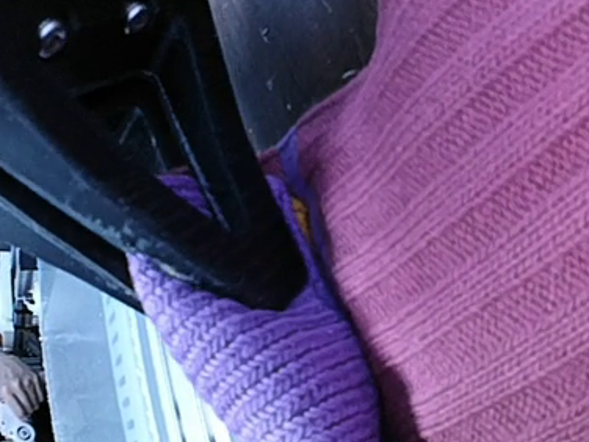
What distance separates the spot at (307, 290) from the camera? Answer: Approximately 9.1 cm.
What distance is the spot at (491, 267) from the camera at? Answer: I'd say 6.4 cm.
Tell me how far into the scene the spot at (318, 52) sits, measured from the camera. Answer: The spot at (318, 52) sits about 11.8 cm away.
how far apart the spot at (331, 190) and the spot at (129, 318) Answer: About 17.3 cm apart.
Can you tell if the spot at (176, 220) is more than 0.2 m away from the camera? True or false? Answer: false
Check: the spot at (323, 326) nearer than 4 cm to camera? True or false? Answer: false
